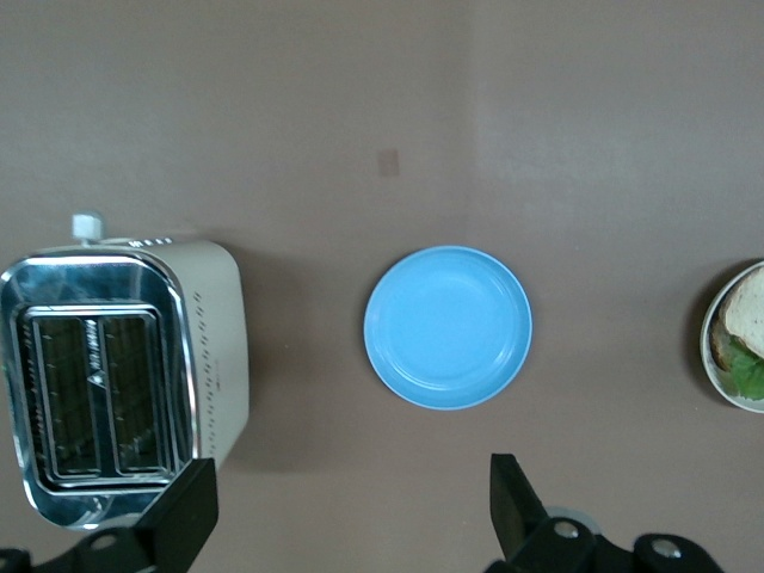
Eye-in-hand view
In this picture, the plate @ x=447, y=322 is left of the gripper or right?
In this image, the plate @ x=447, y=322 sits on the gripper's right.

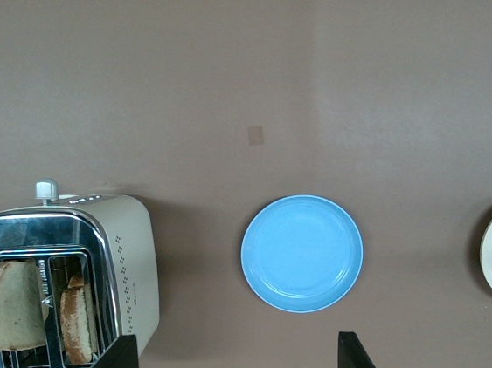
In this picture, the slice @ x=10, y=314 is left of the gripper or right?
In this image, the slice @ x=10, y=314 sits on the gripper's left.

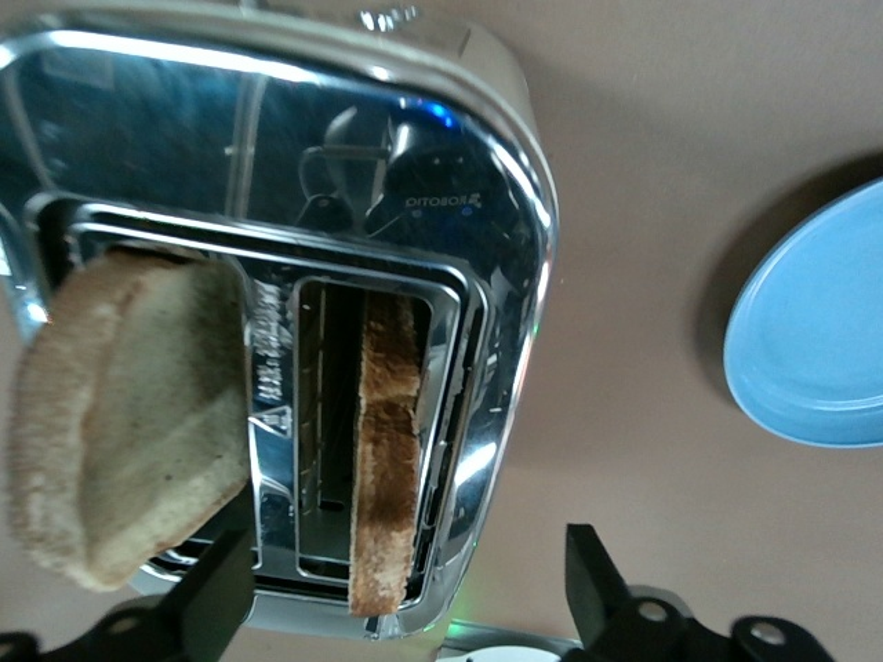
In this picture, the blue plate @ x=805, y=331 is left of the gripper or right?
In this image, the blue plate @ x=805, y=331 sits on the gripper's right.

